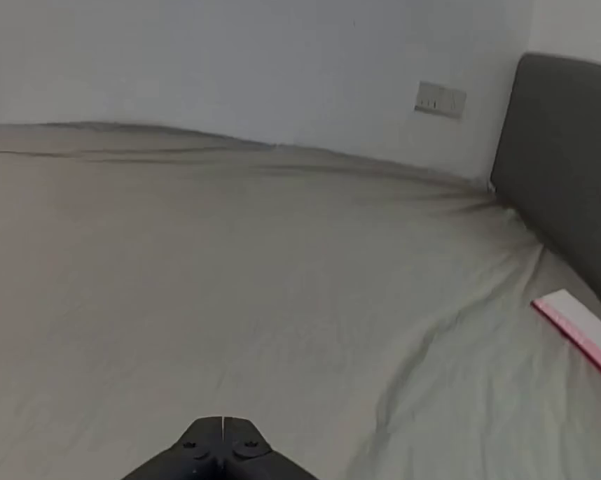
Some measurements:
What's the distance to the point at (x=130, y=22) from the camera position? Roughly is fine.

1112 millimeters

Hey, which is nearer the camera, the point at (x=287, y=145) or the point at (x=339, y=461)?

the point at (x=339, y=461)

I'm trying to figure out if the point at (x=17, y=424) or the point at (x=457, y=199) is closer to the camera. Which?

the point at (x=17, y=424)

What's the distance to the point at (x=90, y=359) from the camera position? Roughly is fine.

407 millimeters

